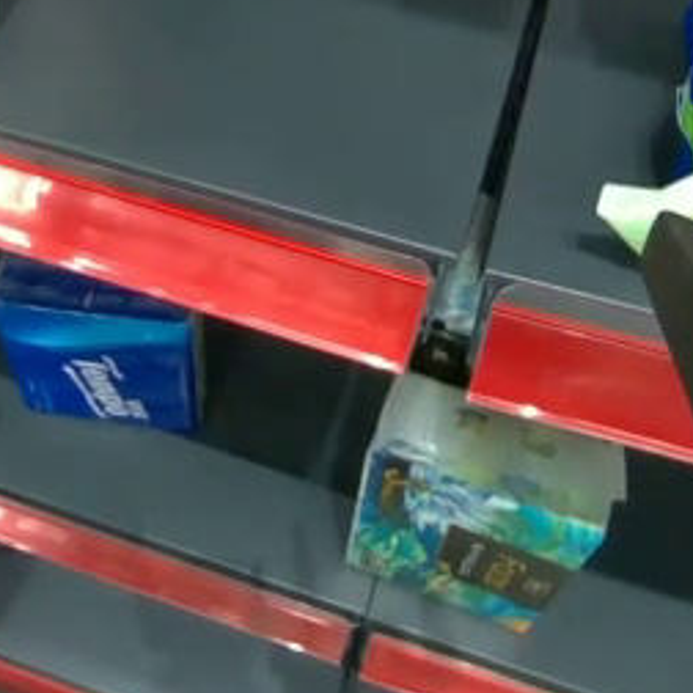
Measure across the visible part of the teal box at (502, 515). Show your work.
Real size: about 13.3 cm
Edges: (365, 467), (596, 548)
Size in the image = sqrt((596 - 365)^2 + (548 - 467)^2) = 245 px
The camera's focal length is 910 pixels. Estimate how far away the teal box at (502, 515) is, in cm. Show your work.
Depth = focal length * real size / size in the image = 910 * 13.3 / 245 = 49.4 cm
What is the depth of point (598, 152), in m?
0.358
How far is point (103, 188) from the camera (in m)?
0.351
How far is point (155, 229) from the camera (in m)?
0.347
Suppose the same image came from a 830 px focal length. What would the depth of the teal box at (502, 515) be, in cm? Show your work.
Depth = focal length * real size / size in the image = 830 * 13.3 / 245 = 45.1 cm
